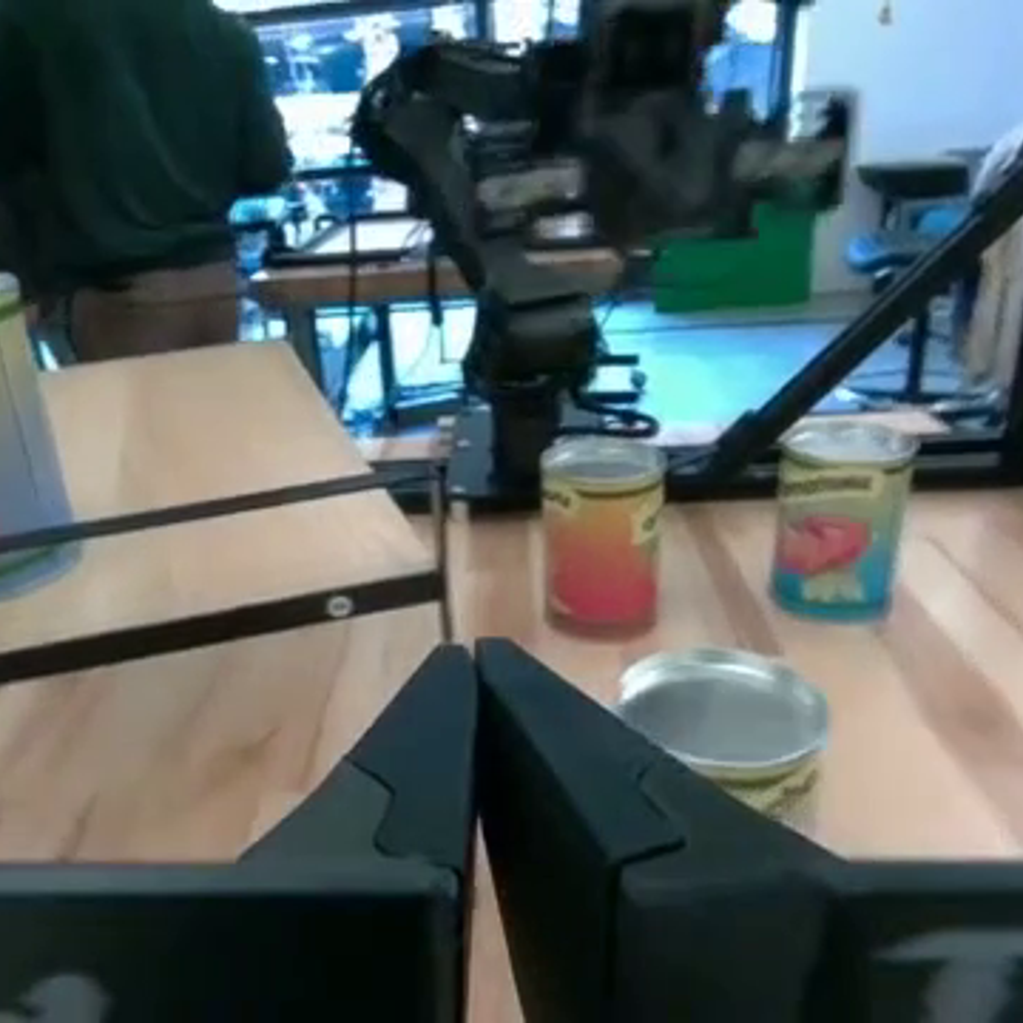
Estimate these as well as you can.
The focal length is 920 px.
How wide is the orange can at 603,470, so I know how far to open the claw?
A: 38mm
B: 61mm
C: 98mm
B
What would a ruler say the orange can at 603,470 is, lengthwise?
A: 74mm
B: 151mm
C: 106mm
D: 52mm
C
What is the Euclidean distance between the silver lid at 717,706 and the orange can at 603,470?
A: 412mm
B: 203mm
B
Say the depth of the silver lid at 717,706.
A: 168mm
B: 307mm
C: 1028mm
D: 561mm
B
